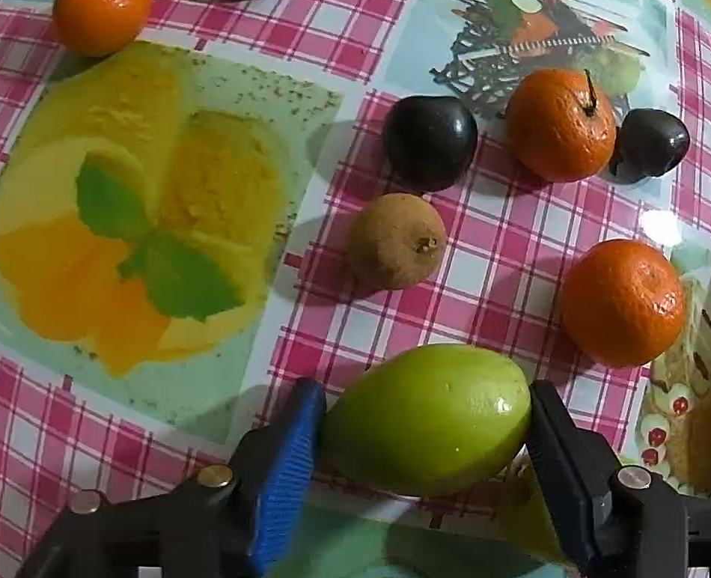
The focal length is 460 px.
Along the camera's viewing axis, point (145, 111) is 0.134 m out.
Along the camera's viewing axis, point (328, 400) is 0.131 m out.
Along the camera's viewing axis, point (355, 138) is 0.140 m out.
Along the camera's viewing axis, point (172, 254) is 0.131 m out.
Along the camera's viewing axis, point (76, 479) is 0.119 m out.
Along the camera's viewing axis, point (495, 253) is 0.140 m out.
